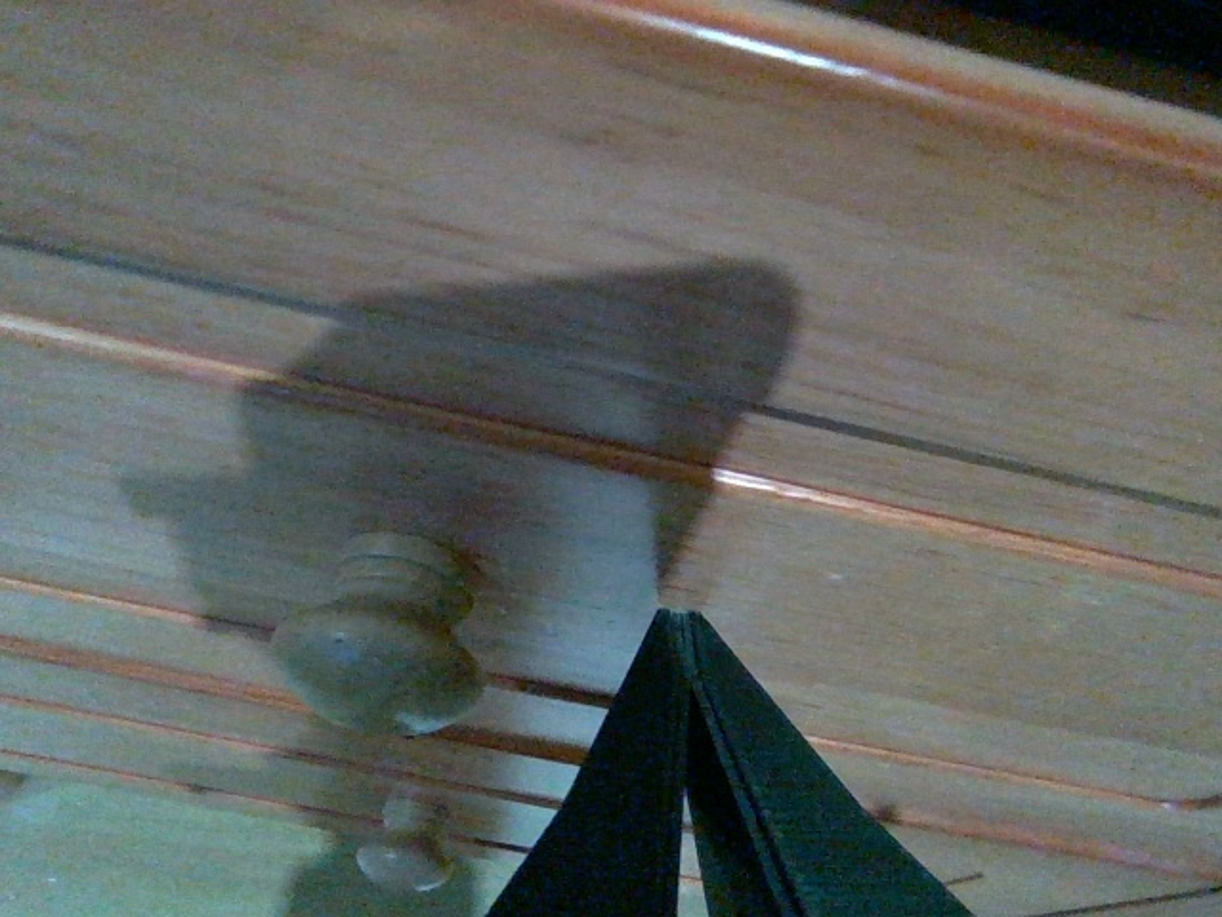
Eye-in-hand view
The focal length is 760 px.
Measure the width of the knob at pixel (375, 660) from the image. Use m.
0.023m

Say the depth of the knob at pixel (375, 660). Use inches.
3.2in

